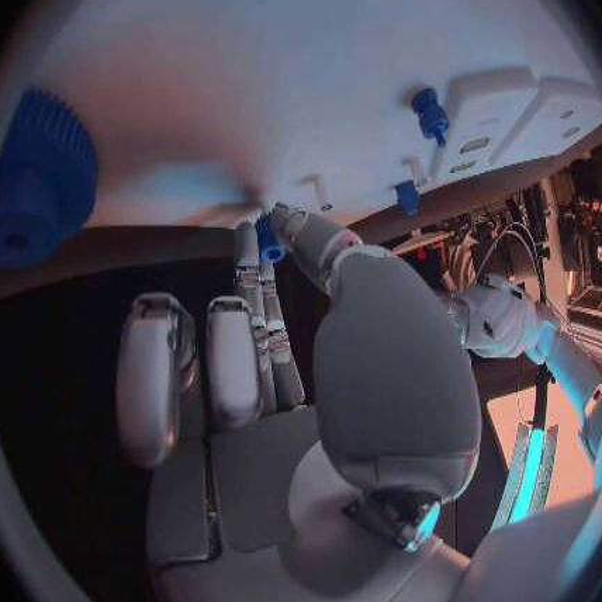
nearer the camera? the surface at x=381, y=161 or the surface at x=415, y=118 Answer: The surface at x=415, y=118, I think.
For this image, is the camera closer to the surface at x=360, y=206 or not, when compared with the surface at x=213, y=163? Answer: no
Distance of the surface at x=294, y=137 from the lens? Answer: 2.9 inches or so.
Report the depth value at the surface at x=334, y=155. Answer: It's about 3.7 inches away.
the depth at the surface at x=367, y=116? Answer: The camera is 2.7 inches from the surface at x=367, y=116.
Please determine how far apart the surface at x=334, y=155 and the surface at x=367, y=116 are. Answer: Straight line: 1.1 inches.
